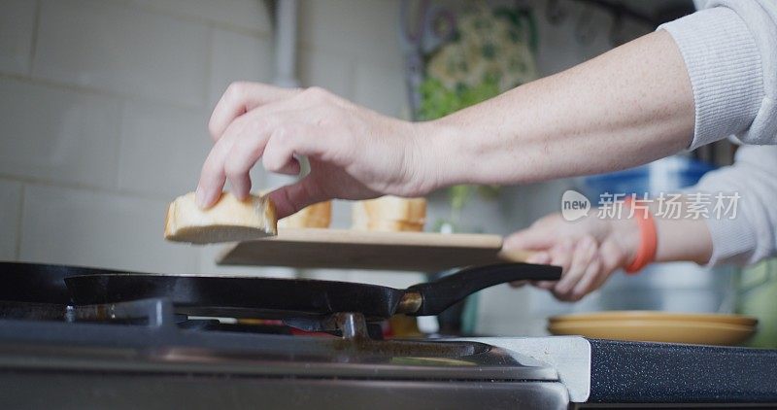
**Question:** Quick question, how long is the slice of bread at pixel (x=220, y=220) (cm)?
**Answer:** 7.9

**Question:** What's the physical length of the cast iron griddle at pixel (x=298, y=290) (cm)?
**Answer:** 33.5

**Question:** Which is nearer in depth, the cast iron griddle at pixel (x=298, y=290) or the yellow plate at pixel (x=657, y=330)?
**Answer:** cast iron griddle

**Question:** I'd like the real length of the yellow plate at pixel (x=657, y=330), please. Give it in cm.
**Answer:** 19.2

**Question:** How far is the slice of bread at pixel (x=220, y=220) from me, looking through this camera (cm)?
**Answer:** 98.2

